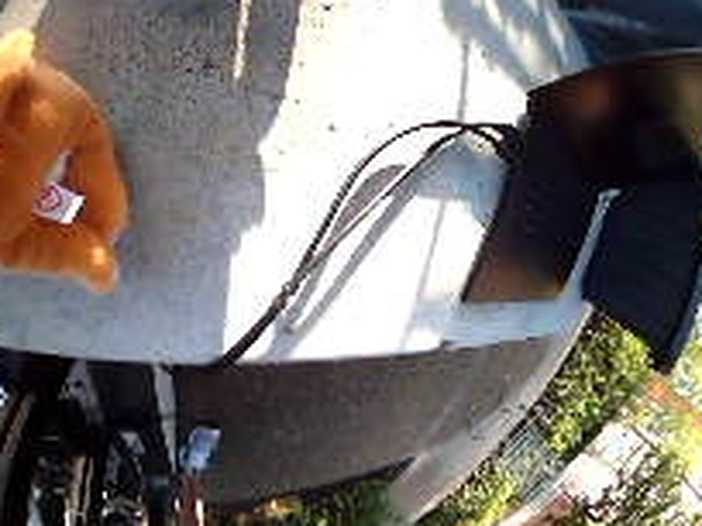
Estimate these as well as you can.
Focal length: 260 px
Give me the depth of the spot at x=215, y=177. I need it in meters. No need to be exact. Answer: 0.14 m.
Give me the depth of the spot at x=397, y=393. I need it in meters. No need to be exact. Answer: 1.18 m.
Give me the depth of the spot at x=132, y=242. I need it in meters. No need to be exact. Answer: 0.13 m.
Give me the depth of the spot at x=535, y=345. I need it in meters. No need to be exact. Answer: 1.89 m.
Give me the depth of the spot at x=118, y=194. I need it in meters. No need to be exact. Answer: 0.09 m.
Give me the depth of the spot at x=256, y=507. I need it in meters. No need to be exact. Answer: 1.12 m.
